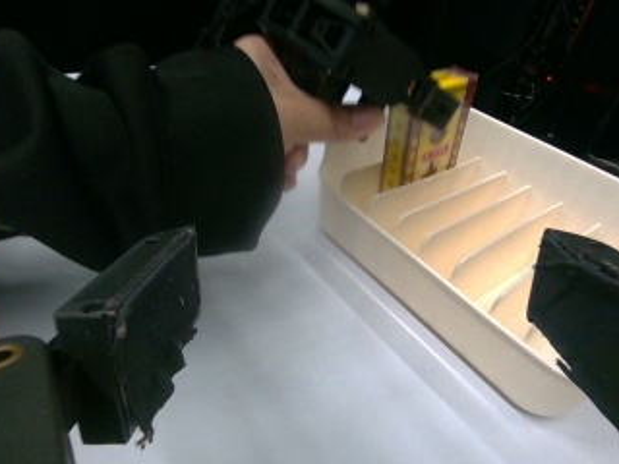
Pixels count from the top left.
I'd like the distance from the camera to the spot at pixel column 265, row 41. Give it in millimetres. Use a full sentence.
=> Measured from the camera, the spot at pixel column 265, row 41 is 213 millimetres away.
Is the spot at pixel column 565, row 310 nearer to the camera than the tray seen at column 455, row 312, or the other way round? Use a full sentence.
=> Measured from the camera, the closer of the tray seen at column 455, row 312 and the spot at pixel column 565, row 310 is the spot at pixel column 565, row 310.
At what distance from the camera does the spot at pixel column 492, row 78 appear, in millimetres? Use a full sentence.
=> The distance from the camera to the spot at pixel column 492, row 78 is 1567 millimetres.
The spot at pixel column 219, row 366 or the spot at pixel column 159, row 434: which one is nearer the camera? Use a full sentence.
=> When the spot at pixel column 219, row 366 and the spot at pixel column 159, row 434 are compared by distance to the camera, the closer is the spot at pixel column 159, row 434.
Work out how far the spot at pixel column 265, row 41 is from the tray seen at column 455, row 312. Give it in millimetres. Use a full sentence.
=> The segment joining the spot at pixel column 265, row 41 and the tray seen at column 455, row 312 has a length of 181 millimetres.
